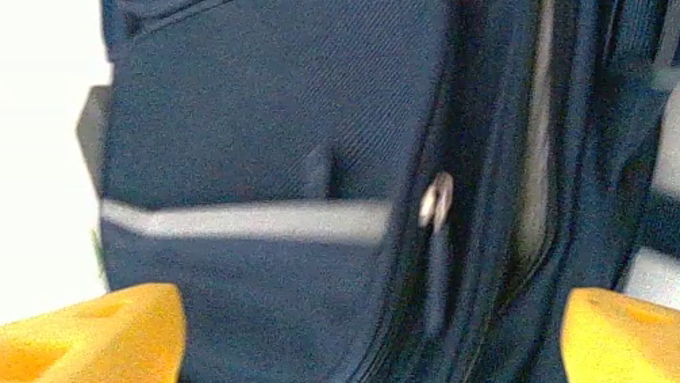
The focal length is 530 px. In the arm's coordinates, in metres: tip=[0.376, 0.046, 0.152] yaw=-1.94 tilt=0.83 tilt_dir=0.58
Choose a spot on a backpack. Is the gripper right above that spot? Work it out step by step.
Backpack: at (388, 94)
Spot straight below the gripper: (557, 233)
Offset right in the picture ≈ -0.049 m
Offset up in the picture ≈ 0.041 m
Picture right, in the arm's axes = (cos(yaw), sin(yaw)) = (cos(-1.94), sin(-1.94)) = (-0.361, -0.933)
Picture up, in the arm's axes = (-sin(yaw), cos(yaw)) = (0.933, -0.361)
Move = offset right × picture right + offset up × picture up = -0.049 × (-0.361, -0.933) + 0.041 × (0.933, -0.361) = (0.056, 0.031) m
Target = tip + move = (0.376, 0.046) + (0.056, 0.031) = (0.432, 0.077) m
Distance to move = √(0.056² + 0.031²) = 0.064 m
Lined up (within 0.02 m)? 0.064 ≥ 0.02, so no
